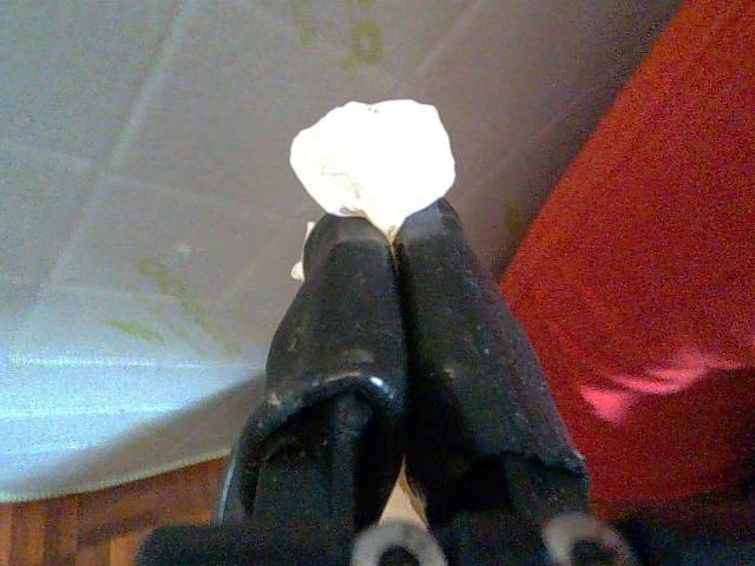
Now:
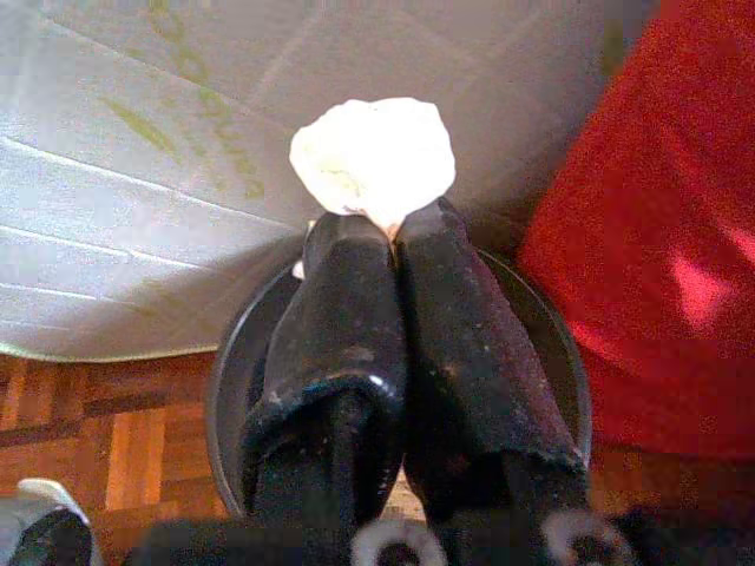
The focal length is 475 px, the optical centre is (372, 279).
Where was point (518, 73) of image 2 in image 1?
hidden
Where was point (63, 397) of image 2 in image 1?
[54, 534]
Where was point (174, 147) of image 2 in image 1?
[162, 338]
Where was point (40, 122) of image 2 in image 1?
[51, 345]
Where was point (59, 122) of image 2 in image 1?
[67, 342]
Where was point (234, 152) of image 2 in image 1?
[212, 330]
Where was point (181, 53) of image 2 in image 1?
[167, 286]
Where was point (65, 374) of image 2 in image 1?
[54, 510]
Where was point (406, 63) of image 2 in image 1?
hidden
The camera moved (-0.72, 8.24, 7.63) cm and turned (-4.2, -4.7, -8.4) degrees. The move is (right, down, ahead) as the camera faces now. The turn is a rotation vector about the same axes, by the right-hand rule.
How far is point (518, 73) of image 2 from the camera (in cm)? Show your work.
Match in image 1: hidden, so can't triangulate
Depth ≈ 28.9 cm
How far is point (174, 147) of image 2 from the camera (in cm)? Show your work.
Match in image 1: (162, 338)
Lens distortion: small
Without the rotation = (162, 338) rotated by (4.2, 4.7, 8.4) degrees = (204, 274)
Shift in y = 274 − 147 = 127 px
Pixels from centre = 274 − 279 = -5 px
Depth = (focal length × move down − pixels from centre × move ahead) / shift = (475 × 8.24 − (-5) × 7.63) / 127 = (3914 − (-38.15)) / 127 = 3952.15 / 127 = 31.1 cm
